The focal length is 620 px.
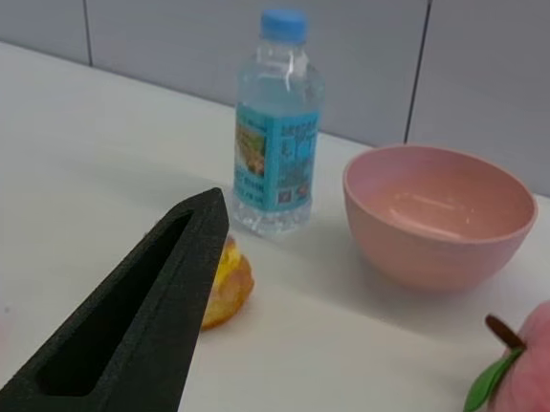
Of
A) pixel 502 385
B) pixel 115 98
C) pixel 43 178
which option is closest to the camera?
pixel 502 385

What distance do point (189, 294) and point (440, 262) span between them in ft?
0.986

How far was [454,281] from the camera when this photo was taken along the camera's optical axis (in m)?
0.402

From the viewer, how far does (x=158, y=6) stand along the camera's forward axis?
75.3 centimetres

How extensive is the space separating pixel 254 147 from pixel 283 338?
0.472 feet

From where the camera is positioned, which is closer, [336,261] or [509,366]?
[509,366]

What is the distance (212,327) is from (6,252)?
171mm

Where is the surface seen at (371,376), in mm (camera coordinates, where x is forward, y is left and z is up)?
(386, -62, -109)

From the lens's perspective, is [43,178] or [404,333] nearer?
[404,333]

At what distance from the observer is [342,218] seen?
562mm

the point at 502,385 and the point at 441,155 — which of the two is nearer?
the point at 502,385

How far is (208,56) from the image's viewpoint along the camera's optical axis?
0.748m

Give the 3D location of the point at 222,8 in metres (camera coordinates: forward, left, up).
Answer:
(0.712, 0.053, 0.216)

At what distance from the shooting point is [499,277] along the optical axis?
0.483 metres

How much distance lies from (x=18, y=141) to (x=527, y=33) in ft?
1.630

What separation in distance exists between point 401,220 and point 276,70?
15.8 centimetres

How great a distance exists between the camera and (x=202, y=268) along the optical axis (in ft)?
0.386

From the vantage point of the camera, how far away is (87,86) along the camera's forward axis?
791 millimetres

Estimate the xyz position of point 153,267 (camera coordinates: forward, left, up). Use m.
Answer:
(0.109, 0.019, -0.010)

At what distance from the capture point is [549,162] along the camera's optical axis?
1.932 ft

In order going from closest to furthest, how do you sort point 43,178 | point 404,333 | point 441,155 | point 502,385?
point 502,385 → point 404,333 → point 441,155 → point 43,178

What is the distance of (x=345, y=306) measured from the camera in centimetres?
44.9

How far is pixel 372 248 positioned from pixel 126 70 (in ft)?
1.660
